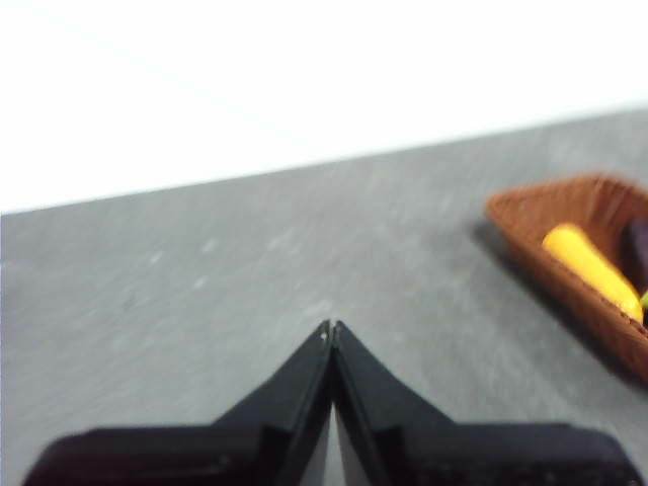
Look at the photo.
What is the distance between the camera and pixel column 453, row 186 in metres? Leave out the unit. 0.708
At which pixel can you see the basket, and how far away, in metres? column 537, row 219, 0.551 m
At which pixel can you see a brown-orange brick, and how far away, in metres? Not in this picture
